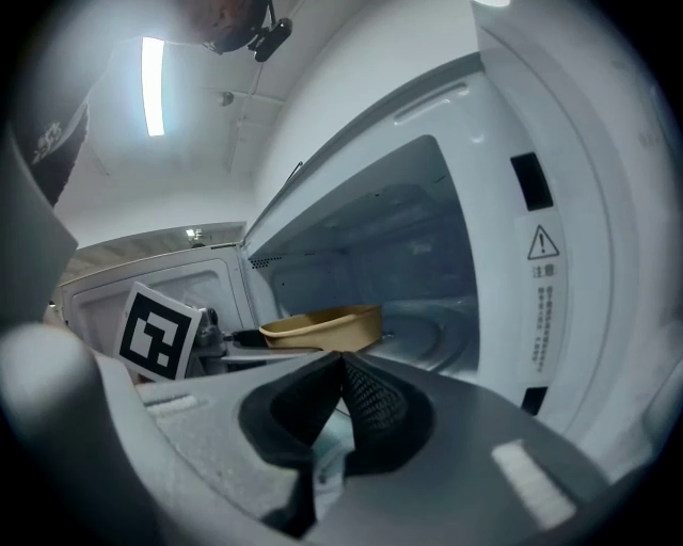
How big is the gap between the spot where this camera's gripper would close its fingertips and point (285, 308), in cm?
22.5

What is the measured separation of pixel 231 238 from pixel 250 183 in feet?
6.814

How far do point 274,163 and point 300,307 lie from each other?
2.049 meters

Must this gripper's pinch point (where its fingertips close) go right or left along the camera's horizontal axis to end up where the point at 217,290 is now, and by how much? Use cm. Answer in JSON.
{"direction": "left", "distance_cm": 19.3}

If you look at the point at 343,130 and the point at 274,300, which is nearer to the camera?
the point at 343,130

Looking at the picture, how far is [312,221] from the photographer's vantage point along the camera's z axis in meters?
0.155

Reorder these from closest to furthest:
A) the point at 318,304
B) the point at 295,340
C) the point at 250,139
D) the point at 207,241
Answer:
the point at 295,340 < the point at 318,304 < the point at 250,139 < the point at 207,241

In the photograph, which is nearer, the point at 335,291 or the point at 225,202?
the point at 335,291

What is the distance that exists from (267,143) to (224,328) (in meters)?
2.581

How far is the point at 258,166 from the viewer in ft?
6.968

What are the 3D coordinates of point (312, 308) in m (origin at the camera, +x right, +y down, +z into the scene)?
(-0.068, 0.084, 0.357)

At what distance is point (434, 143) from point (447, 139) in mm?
11

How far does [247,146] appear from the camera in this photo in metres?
1.847

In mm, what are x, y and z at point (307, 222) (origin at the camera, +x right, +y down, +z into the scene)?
(-35, -50, 156)

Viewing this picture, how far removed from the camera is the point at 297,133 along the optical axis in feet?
4.033

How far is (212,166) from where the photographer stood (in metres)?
2.036

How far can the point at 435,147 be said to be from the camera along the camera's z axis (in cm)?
6.5

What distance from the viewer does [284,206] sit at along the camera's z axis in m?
0.142

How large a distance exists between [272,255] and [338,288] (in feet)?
0.650

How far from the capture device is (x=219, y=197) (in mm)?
2146

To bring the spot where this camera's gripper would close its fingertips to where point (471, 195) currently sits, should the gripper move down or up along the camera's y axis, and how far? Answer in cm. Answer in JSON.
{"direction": "up", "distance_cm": 8.7}

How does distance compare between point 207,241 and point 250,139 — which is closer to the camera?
point 250,139

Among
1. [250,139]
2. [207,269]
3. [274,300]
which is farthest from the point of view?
[250,139]

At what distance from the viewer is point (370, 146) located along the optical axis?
77 millimetres

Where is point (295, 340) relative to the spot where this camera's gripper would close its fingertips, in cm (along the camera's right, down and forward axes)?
(-4.0, 1.6, 4.4)

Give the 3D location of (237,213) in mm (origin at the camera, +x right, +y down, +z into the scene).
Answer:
(-1748, -967, 2331)

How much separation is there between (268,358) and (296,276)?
216 mm
